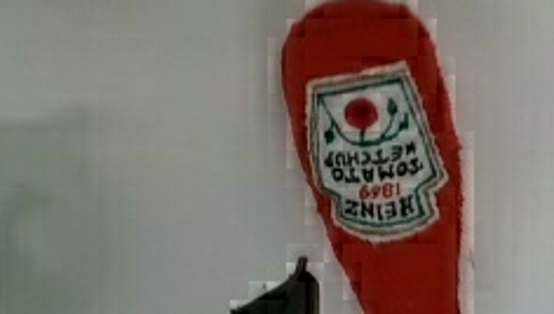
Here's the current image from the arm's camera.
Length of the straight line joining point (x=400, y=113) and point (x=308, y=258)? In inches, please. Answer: 3.5 inches
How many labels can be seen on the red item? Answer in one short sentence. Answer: There is one label on it.
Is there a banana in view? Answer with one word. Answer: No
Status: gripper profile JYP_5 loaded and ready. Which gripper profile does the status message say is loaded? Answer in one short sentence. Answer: The loaded gripper profile is JYP_5.
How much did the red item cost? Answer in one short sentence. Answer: I can't tell its price from the photo.
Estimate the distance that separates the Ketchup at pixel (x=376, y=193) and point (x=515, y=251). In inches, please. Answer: I'd say 3.2 inches.
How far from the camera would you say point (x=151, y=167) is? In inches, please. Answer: About 14.1 inches from the camera.
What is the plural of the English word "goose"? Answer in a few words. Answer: The plural is "geese".
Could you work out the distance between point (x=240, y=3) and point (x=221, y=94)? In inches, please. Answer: Just about 1.8 inches.
